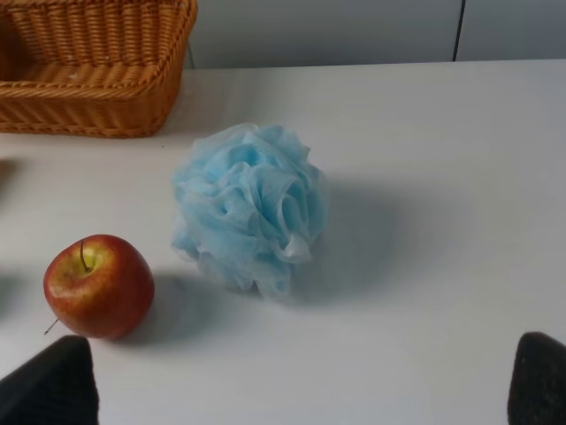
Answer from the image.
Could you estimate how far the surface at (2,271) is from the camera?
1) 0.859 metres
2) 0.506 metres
2

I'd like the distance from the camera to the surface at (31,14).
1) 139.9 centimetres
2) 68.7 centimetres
2

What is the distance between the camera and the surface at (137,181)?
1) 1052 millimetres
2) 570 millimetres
2

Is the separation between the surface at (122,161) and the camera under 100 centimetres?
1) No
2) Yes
2

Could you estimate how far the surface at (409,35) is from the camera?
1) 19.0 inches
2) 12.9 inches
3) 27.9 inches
3

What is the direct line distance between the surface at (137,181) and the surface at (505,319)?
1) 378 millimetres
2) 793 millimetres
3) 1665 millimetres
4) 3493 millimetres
1

